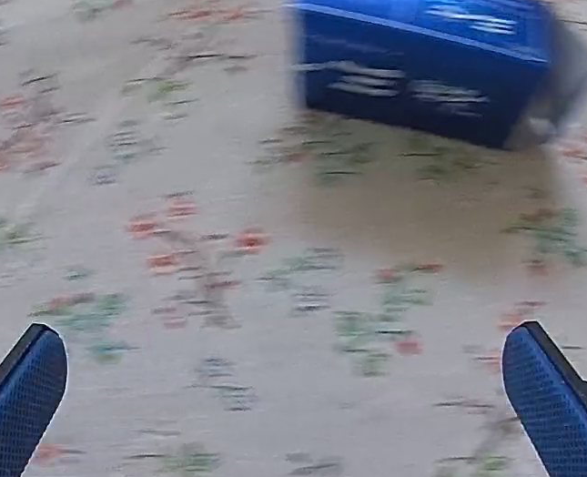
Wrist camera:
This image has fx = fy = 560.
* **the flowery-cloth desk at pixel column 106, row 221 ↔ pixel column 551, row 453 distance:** 18.8 centimeters
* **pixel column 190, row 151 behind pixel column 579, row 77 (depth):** 3.9 centimeters
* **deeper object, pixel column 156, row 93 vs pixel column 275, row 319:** pixel column 156, row 93
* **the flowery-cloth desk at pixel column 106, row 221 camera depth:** 22.3 centimeters
